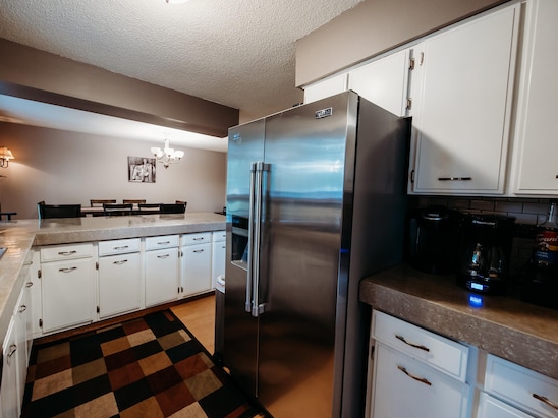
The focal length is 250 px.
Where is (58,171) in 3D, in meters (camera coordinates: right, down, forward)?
(-4.91, -0.84, 5.36)

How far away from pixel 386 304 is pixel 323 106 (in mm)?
918

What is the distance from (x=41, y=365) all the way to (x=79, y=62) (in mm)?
2478

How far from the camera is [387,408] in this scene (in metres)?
1.14

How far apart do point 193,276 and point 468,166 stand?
108 inches

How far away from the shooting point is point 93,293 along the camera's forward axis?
224 centimetres

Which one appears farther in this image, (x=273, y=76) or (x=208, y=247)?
(x=208, y=247)

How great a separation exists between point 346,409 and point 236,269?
0.92 m

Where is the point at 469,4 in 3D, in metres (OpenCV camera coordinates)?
(0.85, -0.92, 1.15)

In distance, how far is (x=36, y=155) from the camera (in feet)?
16.8

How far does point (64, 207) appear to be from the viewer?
10.4 ft

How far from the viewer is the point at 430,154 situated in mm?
1321

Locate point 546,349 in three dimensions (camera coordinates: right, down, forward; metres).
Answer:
(0.79, 0.42, 0.77)

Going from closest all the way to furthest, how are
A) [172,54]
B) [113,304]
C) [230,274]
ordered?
[230,274] → [172,54] → [113,304]

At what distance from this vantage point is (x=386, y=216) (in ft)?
4.33

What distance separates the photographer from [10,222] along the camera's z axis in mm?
2470

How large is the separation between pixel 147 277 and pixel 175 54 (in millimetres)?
2117

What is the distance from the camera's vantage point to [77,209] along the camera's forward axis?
336 centimetres

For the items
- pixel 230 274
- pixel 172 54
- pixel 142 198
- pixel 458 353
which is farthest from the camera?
pixel 142 198

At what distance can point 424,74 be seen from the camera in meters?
1.31

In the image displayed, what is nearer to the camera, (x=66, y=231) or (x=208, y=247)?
(x=66, y=231)

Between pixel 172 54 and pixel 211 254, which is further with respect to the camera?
pixel 211 254

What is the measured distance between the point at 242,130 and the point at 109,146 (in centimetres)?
597
